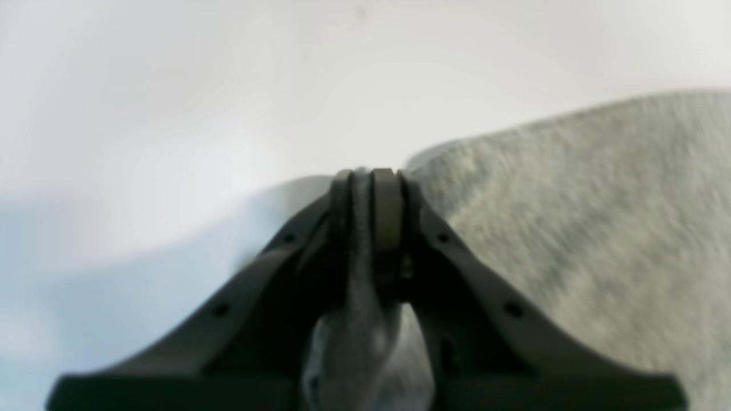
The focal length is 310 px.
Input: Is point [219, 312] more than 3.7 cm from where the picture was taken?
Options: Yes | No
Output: Yes
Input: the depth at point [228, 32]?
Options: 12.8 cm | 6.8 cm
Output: 12.8 cm
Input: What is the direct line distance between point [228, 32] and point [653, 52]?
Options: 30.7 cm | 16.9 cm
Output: 16.9 cm
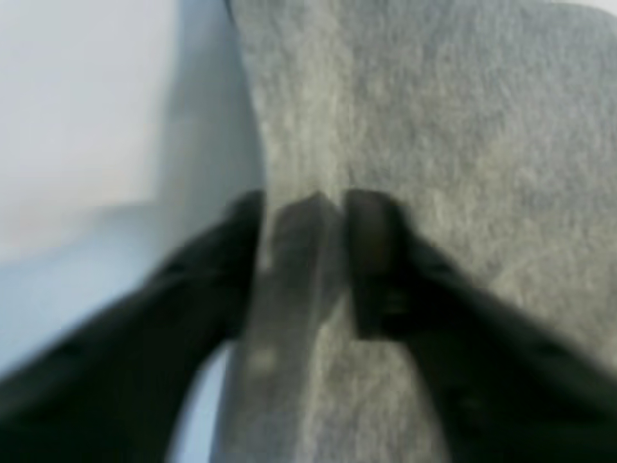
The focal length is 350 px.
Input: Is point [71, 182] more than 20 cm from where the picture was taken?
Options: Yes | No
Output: No
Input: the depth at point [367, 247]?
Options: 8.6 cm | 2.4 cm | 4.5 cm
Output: 8.6 cm
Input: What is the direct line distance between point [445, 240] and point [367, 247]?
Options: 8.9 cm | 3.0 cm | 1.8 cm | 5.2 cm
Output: 5.2 cm
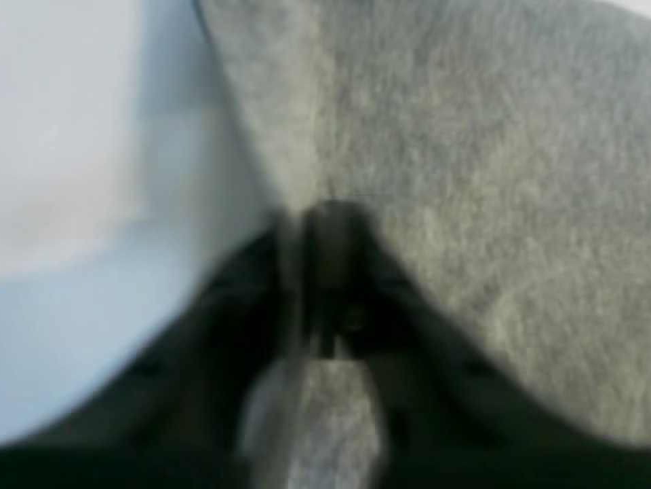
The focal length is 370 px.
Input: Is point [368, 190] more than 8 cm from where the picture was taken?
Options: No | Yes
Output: Yes
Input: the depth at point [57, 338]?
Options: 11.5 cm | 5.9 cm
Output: 11.5 cm
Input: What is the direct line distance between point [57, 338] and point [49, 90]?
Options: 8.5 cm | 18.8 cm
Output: 8.5 cm
